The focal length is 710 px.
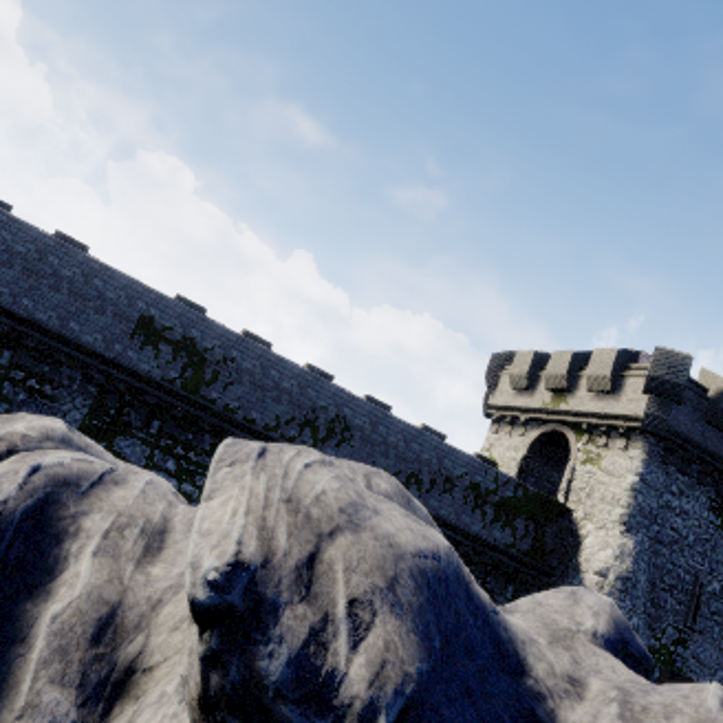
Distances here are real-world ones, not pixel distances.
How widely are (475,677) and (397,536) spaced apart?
685 millimetres

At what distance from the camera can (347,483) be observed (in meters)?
3.35

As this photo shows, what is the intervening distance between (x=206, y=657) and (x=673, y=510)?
28.7 m

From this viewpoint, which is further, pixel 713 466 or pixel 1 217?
pixel 713 466

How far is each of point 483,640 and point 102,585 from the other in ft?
6.13

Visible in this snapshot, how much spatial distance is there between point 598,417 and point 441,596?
28.1 metres

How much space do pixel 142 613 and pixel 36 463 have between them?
970 millimetres

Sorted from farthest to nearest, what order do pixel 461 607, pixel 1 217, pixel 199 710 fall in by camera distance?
pixel 1 217 > pixel 461 607 > pixel 199 710

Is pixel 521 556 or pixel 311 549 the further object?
pixel 521 556

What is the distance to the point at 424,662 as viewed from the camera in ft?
9.16

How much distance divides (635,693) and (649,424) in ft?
83.7

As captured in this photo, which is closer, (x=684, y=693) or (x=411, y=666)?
(x=411, y=666)

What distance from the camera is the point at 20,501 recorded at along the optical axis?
358 centimetres

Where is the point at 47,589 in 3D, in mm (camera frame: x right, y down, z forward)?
(-1499, 1059, 3438)

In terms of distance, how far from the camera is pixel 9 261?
20.2 m

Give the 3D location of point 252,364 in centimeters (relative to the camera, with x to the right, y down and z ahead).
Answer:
(-370, 0, 2357)

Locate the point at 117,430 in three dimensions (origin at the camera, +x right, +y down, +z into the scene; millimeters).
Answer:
(-7673, 2068, 22129)

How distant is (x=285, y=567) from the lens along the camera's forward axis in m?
2.68

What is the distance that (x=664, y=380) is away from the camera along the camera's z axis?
27531 mm

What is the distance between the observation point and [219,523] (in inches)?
106

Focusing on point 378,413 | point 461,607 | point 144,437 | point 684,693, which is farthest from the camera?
point 378,413

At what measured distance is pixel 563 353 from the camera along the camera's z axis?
32.4 m

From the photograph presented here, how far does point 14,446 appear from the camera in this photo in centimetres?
401
